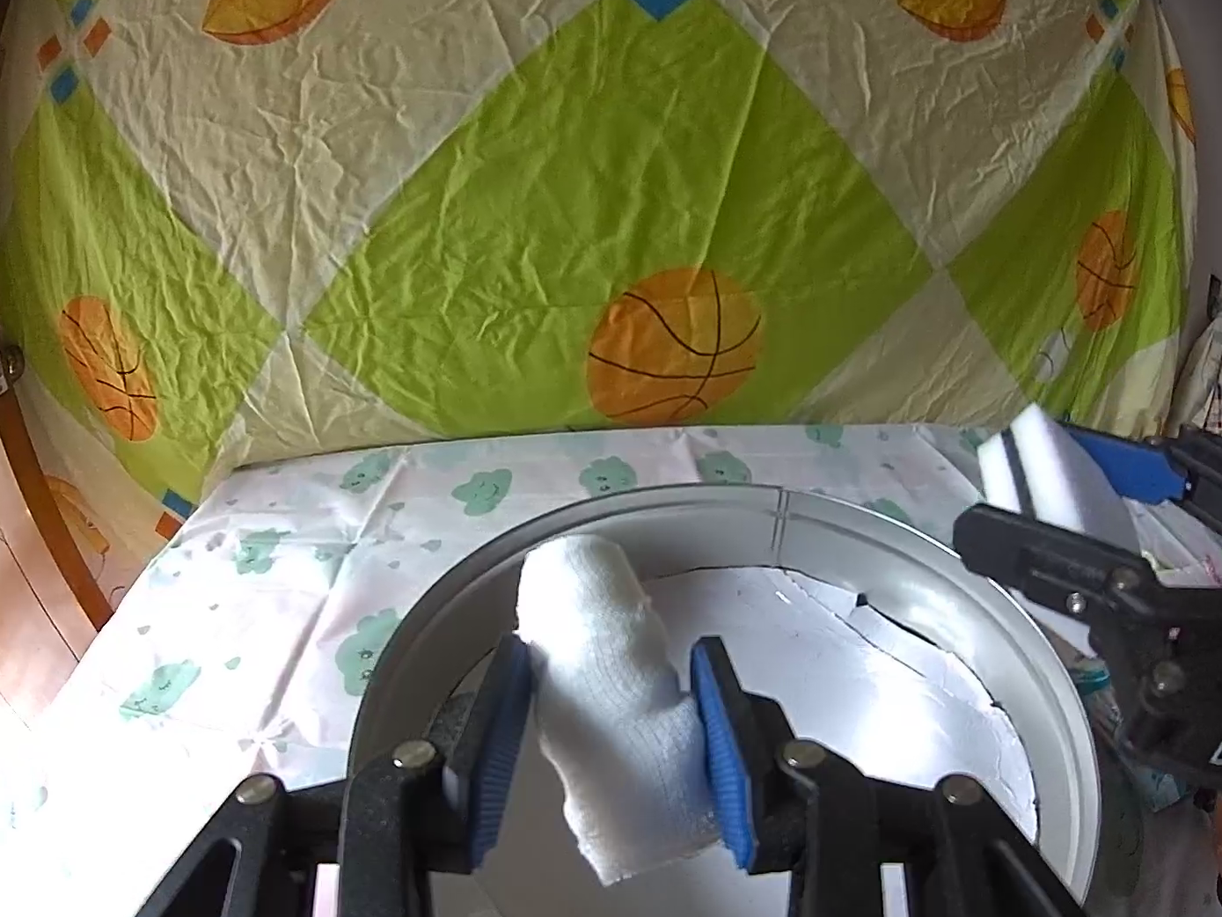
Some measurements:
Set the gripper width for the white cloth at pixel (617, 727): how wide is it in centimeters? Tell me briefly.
Around 3.1 centimetres across.
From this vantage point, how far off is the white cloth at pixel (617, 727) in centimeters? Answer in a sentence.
It's roughly 10.0 centimetres from the lens.
